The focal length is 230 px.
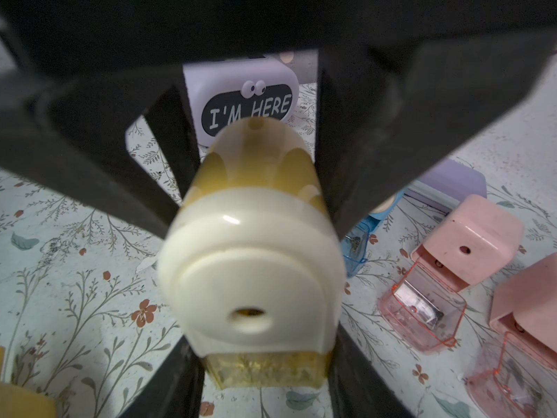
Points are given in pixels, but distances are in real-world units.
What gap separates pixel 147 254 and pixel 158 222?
189 mm

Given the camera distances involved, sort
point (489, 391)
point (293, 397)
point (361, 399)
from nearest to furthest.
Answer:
point (361, 399)
point (293, 397)
point (489, 391)

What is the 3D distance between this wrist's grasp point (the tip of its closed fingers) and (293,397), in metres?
0.11

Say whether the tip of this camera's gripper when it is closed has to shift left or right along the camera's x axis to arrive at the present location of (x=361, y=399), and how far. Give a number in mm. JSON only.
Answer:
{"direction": "right", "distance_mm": 29}

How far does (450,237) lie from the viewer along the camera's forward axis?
228mm

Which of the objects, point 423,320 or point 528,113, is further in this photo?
point 528,113

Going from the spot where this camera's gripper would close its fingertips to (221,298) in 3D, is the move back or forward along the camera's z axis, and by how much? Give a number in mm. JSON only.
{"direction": "back", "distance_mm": 45}

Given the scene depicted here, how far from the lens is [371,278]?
0.840 feet

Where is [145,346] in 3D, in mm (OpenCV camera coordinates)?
(-102, 98, 173)

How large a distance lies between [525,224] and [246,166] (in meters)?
0.49

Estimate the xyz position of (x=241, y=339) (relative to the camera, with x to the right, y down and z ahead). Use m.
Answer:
(-0.010, 0.031, 0.061)

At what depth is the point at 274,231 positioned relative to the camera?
4.6 centimetres

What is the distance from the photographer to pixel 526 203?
1.355ft

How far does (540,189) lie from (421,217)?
0.928 ft

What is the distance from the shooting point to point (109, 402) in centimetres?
15.0

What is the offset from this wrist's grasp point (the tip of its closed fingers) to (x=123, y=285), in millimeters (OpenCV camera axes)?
(-131, 13, 101)

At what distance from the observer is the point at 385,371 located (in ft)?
0.65

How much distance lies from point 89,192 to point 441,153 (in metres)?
0.07

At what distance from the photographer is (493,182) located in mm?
438

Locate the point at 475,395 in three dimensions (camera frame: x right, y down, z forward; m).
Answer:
(0.158, 0.140, 0.201)

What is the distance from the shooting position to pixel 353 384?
0.08m

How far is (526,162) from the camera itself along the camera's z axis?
1.448 ft

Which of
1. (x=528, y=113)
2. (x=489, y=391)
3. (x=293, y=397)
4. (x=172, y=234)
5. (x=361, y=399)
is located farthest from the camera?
(x=528, y=113)

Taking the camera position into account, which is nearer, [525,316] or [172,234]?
[172,234]

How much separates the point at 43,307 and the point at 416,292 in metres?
0.34

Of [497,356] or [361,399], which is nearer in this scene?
[361,399]

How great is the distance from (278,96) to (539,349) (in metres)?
0.39
